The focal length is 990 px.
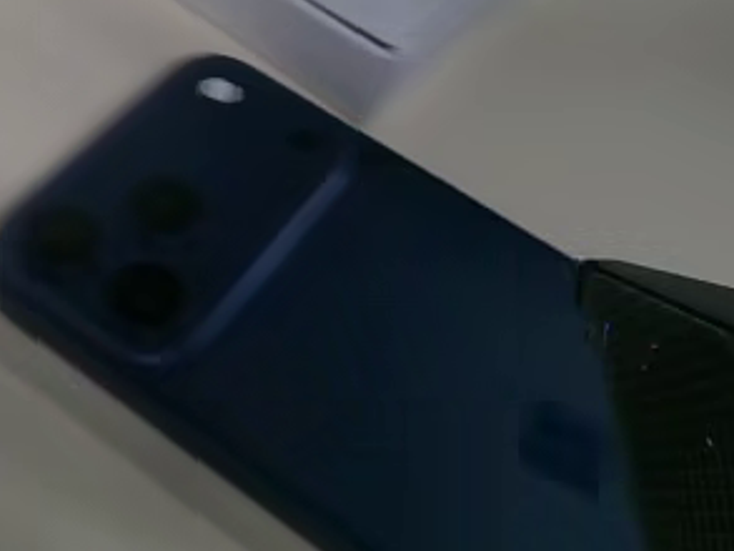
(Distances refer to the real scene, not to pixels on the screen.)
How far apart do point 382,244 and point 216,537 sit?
0.209ft

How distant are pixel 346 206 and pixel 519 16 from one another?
8.1 cm

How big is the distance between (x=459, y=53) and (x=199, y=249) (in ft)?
0.283

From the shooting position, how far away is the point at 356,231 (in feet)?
0.624

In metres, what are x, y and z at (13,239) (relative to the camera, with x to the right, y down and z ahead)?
(-0.063, -0.006, 0.170)

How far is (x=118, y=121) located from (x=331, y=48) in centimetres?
5.3

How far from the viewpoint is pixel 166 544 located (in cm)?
15.3

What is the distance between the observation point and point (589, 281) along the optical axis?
0.349ft

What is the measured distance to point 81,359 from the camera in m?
0.164

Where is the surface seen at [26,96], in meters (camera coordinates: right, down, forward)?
(-0.071, -0.037, 0.196)

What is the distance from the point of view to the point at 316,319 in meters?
0.177

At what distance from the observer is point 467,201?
7.88 inches

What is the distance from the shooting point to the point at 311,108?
0.670 feet

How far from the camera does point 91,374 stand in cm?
16.5

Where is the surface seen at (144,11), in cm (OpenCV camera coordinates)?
(-5.0, -6.0, 21.7)

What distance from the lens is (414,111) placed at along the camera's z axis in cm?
21.7
